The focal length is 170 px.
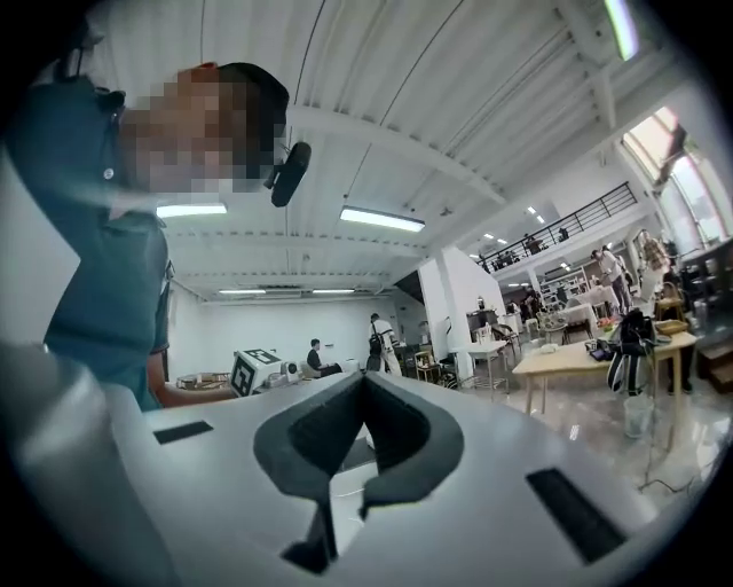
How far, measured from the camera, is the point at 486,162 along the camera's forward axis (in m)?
1.51

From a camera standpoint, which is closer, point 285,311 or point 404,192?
point 404,192

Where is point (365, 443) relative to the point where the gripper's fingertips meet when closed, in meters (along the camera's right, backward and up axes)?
(-0.007, -0.511, -0.644)

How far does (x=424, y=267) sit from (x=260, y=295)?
15.111 feet

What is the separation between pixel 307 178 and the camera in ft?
5.19

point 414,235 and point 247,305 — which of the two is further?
point 247,305

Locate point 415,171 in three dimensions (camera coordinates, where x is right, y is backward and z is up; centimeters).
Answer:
(52.4, -168.3, 133.5)

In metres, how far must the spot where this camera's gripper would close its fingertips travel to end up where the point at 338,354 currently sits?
5.46

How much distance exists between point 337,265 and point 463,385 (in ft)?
11.88

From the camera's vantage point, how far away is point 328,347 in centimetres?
503.9

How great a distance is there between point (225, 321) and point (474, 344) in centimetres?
613.4

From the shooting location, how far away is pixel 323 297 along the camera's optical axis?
5.27m

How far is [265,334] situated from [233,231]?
134.28 inches

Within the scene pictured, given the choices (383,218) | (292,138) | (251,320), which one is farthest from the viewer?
(251,320)

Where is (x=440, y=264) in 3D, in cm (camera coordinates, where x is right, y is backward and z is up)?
(142.0, -323.4, 49.1)

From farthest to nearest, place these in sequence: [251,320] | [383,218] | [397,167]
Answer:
1. [251,320]
2. [383,218]
3. [397,167]

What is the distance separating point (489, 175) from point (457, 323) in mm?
2435

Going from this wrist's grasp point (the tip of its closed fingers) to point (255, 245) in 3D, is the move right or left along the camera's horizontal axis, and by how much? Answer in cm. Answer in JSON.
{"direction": "left", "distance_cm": 175.0}

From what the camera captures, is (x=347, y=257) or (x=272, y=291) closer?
(x=347, y=257)

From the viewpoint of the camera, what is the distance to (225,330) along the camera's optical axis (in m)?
3.99

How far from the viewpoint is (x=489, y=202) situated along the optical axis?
2161 mm

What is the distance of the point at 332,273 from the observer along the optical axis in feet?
14.47

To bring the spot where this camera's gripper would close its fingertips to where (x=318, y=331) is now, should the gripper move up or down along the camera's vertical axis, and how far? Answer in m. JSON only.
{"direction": "down", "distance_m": 1.273}

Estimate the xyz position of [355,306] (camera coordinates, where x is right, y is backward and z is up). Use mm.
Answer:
(-439, -5574, -584)

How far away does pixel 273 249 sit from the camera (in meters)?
2.81

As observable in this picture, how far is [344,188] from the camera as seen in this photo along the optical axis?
1823 mm

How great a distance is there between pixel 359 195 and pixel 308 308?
4024 millimetres
